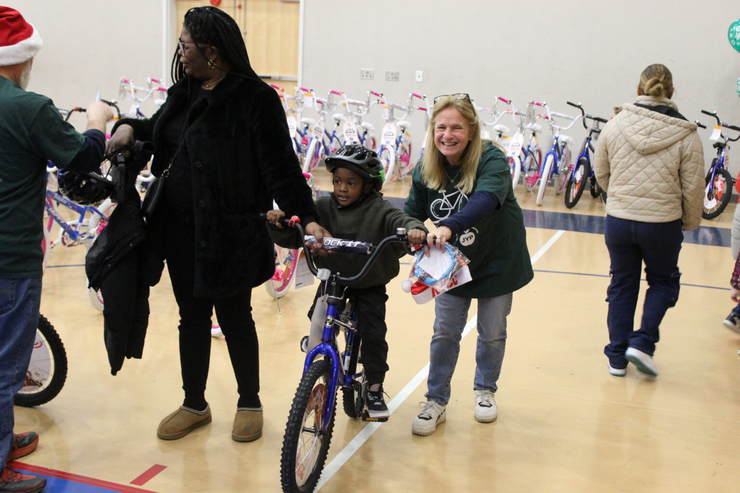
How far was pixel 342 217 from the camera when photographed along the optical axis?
2631 millimetres

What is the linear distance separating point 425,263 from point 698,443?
166 cm

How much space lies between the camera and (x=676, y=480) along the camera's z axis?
2676 millimetres

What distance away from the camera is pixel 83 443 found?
275 centimetres

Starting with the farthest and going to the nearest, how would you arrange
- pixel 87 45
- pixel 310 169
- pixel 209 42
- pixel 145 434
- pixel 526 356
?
pixel 87 45, pixel 310 169, pixel 526 356, pixel 145 434, pixel 209 42

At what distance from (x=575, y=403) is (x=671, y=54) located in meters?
8.54

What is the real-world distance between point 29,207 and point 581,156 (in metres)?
7.93

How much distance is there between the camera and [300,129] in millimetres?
10273

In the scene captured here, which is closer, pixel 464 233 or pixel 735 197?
pixel 464 233

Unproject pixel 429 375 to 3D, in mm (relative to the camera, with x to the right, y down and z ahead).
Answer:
(274, 591, 3062)

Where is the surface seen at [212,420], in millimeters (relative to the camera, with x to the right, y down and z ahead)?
(-706, 777, 2998)

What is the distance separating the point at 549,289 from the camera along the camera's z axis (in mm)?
5219

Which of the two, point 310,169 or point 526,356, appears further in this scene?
point 310,169

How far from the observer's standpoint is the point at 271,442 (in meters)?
2.82

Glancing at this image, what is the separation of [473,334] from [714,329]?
1.68 meters

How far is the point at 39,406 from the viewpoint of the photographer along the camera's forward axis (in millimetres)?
3047

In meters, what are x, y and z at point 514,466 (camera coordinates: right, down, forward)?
(0.59, 0.90, 2.75)

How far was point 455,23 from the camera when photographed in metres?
11.0

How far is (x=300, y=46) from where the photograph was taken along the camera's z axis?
11.8 metres

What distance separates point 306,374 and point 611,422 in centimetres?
166

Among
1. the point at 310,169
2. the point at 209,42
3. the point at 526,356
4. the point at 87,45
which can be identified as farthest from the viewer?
the point at 87,45

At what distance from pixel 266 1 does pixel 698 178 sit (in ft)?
33.6

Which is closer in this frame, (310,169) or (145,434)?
(145,434)
